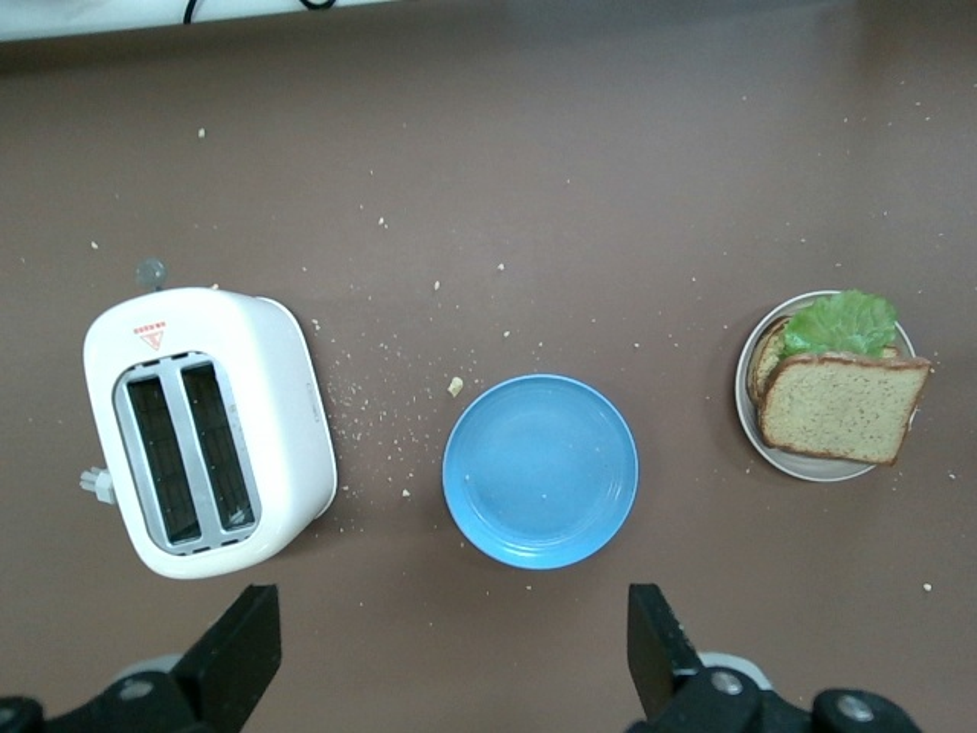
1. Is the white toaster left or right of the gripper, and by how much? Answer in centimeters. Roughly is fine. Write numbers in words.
Left: twenty-one centimetres
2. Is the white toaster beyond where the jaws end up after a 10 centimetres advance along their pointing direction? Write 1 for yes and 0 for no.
1
